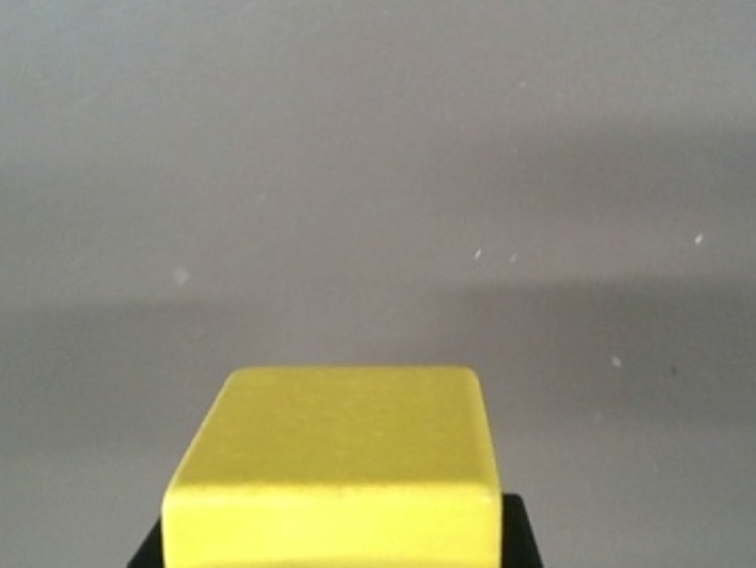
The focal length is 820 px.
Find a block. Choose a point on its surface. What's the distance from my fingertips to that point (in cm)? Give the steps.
Where the fingertips would meet: at (353, 539), depth: about 16.4 cm
Block: at (329, 516), depth: about 11.7 cm
Forward = object depth - fingertip depth = 11.7 - 16.4 = -4.7 cm
Right of the fingertips: about 0.0 cm
Down from the fingertips: about -2.0 cm
Total distance = sqrt(forward^2 + right^2 + down^2) = sqrt((-4.7)^2 + 0.0^2 + (-2.0)^2) = 5.1 cm
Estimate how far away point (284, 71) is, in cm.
28.7
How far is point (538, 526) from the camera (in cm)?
33.5
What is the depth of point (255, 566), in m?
0.119
